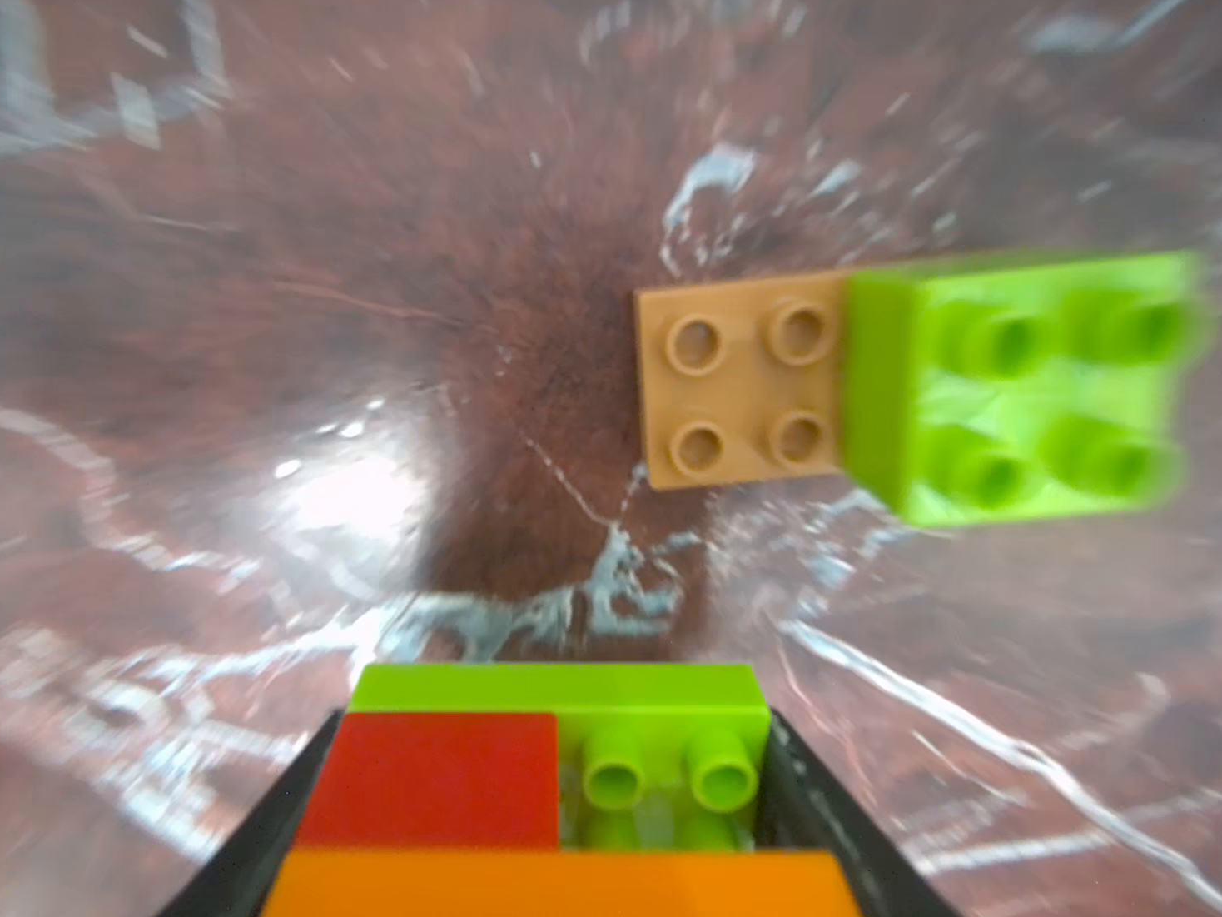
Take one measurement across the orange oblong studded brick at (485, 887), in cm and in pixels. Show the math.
Physical size ≈ 6.4 cm
Opposite edges: (274, 887), (847, 887)
Size in the image = 847 - 274 = 573 px
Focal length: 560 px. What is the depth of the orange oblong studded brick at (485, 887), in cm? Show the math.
Distance from the camera = focal length * physical size / size in the image = 560 * 6.4 / 573 = 6.3 cm
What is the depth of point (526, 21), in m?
0.088
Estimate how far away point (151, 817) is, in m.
0.133
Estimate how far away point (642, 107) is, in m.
0.091
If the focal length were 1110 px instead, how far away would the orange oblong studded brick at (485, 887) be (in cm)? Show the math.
Distance from the camera = focal length * physical size / size in the image = 1110 * 6.4 / 573 = 12.4 cm
